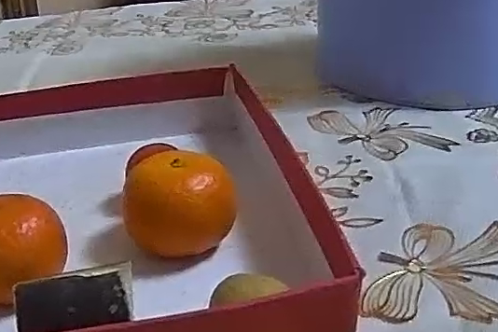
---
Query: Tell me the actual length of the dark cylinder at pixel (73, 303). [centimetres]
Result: It comes to about 3.5 centimeters.
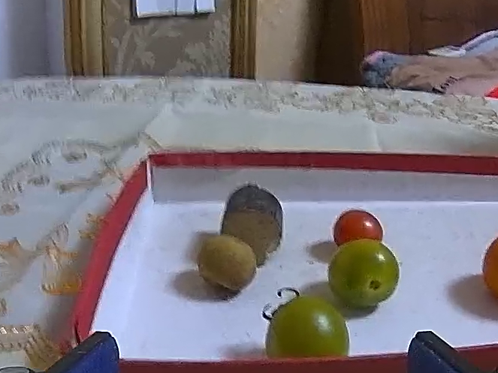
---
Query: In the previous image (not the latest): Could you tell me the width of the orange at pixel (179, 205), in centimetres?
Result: About 4.3 centimeters.
